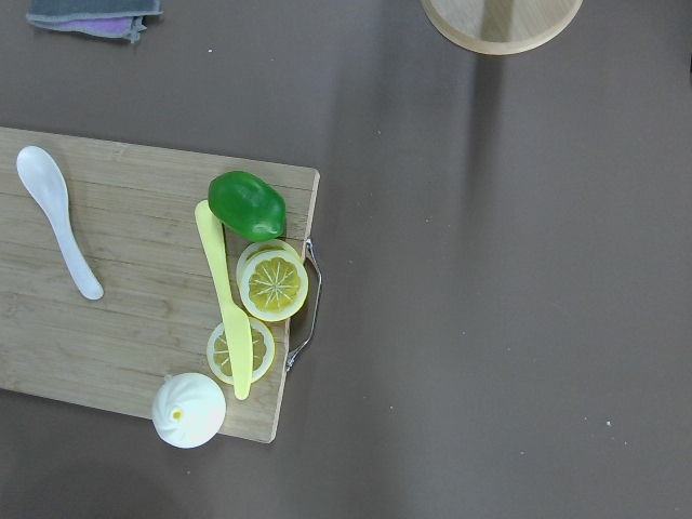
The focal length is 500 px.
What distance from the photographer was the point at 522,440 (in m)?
0.412

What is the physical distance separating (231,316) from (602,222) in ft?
1.061

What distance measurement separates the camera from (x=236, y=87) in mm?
469

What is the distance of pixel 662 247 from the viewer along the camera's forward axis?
16.37 inches

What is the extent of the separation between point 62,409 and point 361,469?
276 millimetres

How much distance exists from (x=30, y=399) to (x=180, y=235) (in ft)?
0.679

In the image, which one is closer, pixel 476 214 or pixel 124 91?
pixel 476 214

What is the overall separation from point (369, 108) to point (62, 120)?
11.73 inches

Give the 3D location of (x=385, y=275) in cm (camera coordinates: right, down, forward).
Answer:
(3.3, 1.5, 43.7)

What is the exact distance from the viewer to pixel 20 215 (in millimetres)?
462

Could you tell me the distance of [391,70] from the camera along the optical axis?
1.494ft

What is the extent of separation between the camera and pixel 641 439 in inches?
15.85

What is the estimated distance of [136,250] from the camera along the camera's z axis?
0.447 meters

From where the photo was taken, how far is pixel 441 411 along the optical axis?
1.380ft

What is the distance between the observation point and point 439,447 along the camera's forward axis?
0.418m

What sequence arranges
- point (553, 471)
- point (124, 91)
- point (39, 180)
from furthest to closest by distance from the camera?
point (124, 91)
point (39, 180)
point (553, 471)

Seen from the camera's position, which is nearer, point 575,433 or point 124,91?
point 575,433

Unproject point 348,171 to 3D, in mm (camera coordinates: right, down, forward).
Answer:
(1, -78, 450)

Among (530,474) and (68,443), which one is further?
(68,443)

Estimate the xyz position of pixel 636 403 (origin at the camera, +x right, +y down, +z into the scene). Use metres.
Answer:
(0.235, 0.119, 0.406)

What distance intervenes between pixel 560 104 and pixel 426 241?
0.550 feet

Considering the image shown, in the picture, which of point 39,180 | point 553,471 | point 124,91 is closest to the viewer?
point 553,471

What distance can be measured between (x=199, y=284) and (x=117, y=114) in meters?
0.190
